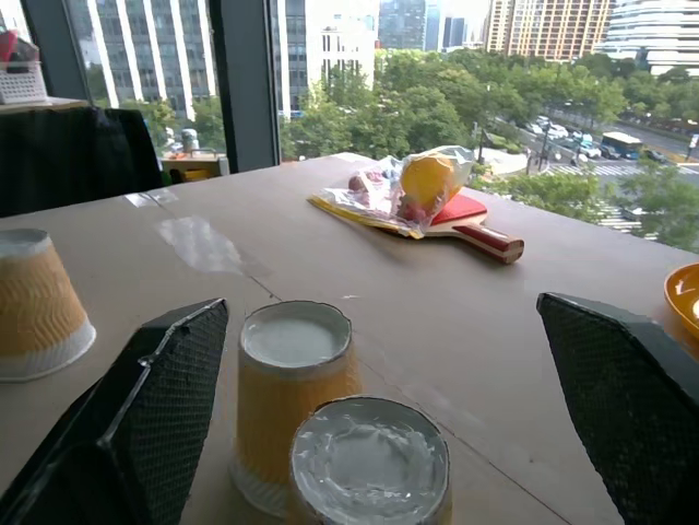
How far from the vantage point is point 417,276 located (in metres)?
0.431

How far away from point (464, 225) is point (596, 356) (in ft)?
1.446

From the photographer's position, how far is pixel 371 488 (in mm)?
132

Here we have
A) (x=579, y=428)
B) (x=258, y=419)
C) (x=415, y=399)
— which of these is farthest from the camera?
(x=415, y=399)

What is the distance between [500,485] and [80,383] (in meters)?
0.275

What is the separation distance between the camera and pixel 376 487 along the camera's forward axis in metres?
0.132

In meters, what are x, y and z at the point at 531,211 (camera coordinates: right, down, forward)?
(0.254, -0.067, 0.577)

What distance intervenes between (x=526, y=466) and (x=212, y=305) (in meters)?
0.216

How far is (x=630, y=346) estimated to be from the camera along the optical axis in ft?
0.231

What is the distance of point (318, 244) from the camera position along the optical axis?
0.501 m

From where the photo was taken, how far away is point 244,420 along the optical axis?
20.4 centimetres

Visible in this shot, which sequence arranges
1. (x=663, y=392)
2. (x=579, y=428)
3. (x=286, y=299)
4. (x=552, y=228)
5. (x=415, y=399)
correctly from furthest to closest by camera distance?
(x=552, y=228)
(x=286, y=299)
(x=415, y=399)
(x=579, y=428)
(x=663, y=392)

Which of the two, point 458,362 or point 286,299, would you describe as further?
point 286,299

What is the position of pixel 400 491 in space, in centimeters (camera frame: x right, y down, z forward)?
(1.8, 7.0, 13.0)

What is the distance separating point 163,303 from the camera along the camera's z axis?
395mm

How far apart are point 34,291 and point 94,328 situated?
0.072 m

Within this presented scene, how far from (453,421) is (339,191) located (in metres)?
0.434

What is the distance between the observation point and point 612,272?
430 mm

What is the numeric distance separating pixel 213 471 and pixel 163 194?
0.550 meters

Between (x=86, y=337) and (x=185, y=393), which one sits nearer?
(x=185, y=393)

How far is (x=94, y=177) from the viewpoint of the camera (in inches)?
36.94

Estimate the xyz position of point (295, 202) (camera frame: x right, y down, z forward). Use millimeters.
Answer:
(-68, -85, 623)

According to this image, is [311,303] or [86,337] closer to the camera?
[311,303]
